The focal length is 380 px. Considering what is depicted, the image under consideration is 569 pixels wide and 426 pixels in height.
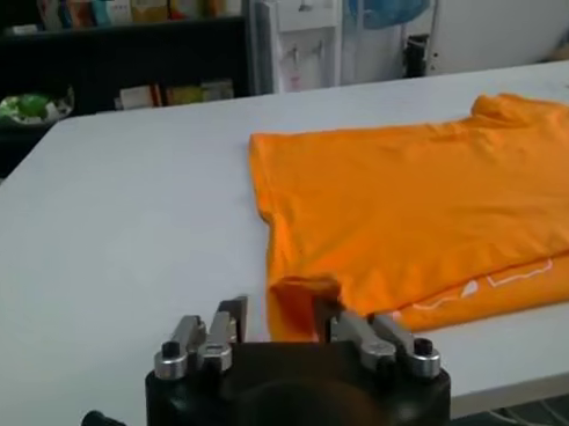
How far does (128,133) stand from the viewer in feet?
1.891

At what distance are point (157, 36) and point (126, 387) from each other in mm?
1791

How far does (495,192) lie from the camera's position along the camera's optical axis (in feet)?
1.268

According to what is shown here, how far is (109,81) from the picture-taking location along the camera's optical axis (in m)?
1.746

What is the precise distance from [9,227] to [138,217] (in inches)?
5.18

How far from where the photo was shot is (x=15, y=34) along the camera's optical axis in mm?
1462

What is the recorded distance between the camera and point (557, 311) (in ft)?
0.867

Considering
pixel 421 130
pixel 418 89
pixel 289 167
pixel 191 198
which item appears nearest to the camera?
pixel 191 198

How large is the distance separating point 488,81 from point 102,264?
0.705 m

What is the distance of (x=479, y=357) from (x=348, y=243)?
0.413 feet

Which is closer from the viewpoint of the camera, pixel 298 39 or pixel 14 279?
pixel 14 279

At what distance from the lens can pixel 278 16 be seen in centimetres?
144.5

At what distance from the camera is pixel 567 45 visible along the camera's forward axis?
2122mm

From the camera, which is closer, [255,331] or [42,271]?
[255,331]

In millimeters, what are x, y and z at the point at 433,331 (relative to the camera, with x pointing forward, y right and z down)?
(258, 99, 79)

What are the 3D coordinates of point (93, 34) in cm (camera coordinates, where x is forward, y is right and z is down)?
(148.2, -76.2, -71.2)

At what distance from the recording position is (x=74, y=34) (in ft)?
4.798

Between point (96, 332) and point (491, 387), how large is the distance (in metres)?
0.250

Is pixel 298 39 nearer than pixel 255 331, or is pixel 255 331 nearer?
pixel 255 331

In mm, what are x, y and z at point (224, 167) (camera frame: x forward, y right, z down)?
(462, -74, -55)

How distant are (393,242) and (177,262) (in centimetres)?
18.1

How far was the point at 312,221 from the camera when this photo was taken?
356 millimetres

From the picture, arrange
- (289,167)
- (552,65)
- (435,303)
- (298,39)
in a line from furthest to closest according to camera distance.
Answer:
(298,39), (552,65), (289,167), (435,303)
